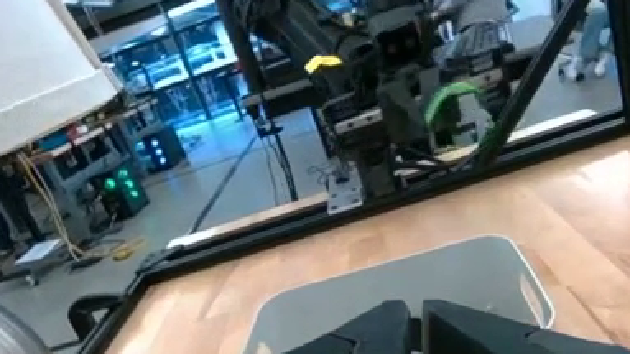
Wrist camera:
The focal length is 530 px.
Let me know whether point column 209, row 269 is farther from the camera than 0.3 m. Format: JSON
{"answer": true}
Q: distance between point column 28, row 10 and point column 273, row 129? Answer in metres. Format: JSON
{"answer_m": 1.080}
Between point column 617, row 149 and point column 199, row 88, what's closest to the camera? Format: JSON
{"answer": "point column 617, row 149"}
How far does the camera sit from point column 449, row 260? Answer in metres. Format: JSON
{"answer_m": 0.392}
Taking point column 28, row 10 as the reference, how far behind it is point column 273, row 129 in depth? Answer in metres. Format: JSON
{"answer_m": 1.078}
Let me know the depth of point column 259, row 247. Answer in metres. Format: JSON
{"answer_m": 0.750}
